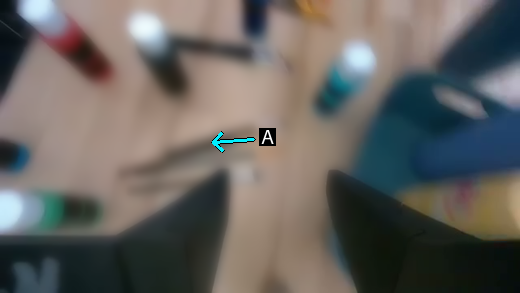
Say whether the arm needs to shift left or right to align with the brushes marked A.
Left.
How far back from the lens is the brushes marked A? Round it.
0.29 m.
